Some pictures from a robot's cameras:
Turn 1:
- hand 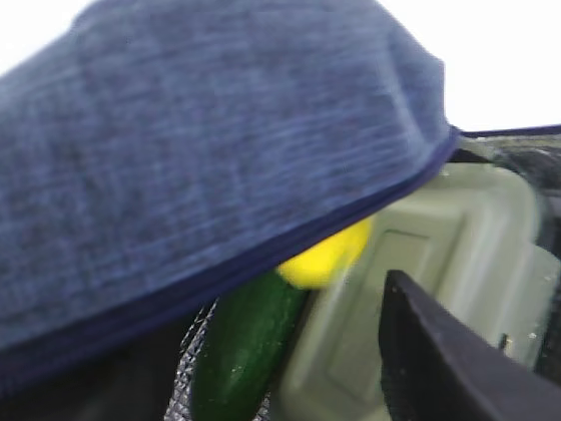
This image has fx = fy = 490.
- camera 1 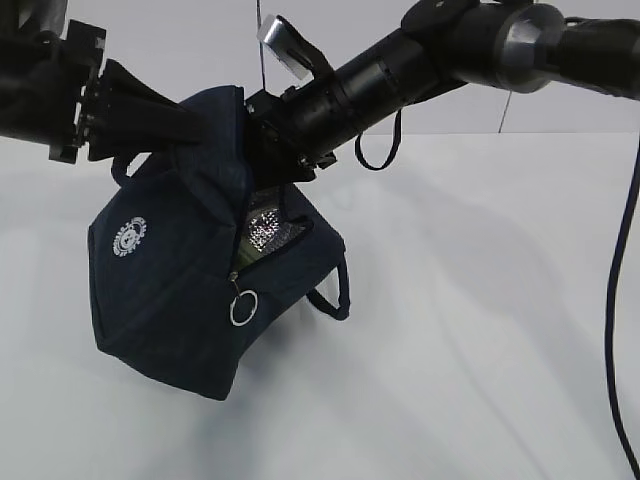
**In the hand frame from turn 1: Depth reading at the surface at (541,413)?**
about 2.6 inches

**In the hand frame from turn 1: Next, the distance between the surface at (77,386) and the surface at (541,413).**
about 2.5 inches

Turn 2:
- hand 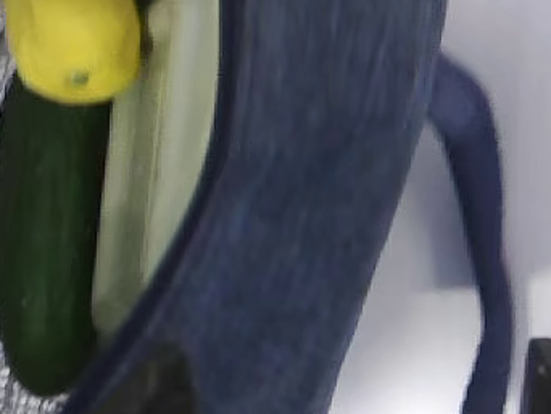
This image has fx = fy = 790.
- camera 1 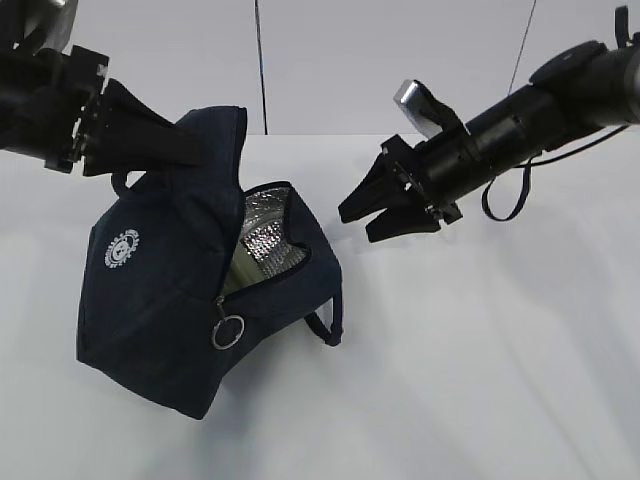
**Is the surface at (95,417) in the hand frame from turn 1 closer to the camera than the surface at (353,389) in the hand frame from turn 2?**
yes

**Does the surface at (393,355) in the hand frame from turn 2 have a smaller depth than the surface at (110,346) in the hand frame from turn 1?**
no

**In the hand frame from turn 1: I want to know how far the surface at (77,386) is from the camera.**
about 2.9 inches

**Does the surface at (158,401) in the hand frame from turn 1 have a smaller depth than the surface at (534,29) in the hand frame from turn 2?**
yes

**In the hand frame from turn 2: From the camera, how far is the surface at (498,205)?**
about 9.3 inches

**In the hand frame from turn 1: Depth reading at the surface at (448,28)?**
about 12.0 inches

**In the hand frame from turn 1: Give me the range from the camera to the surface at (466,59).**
about 11.5 inches

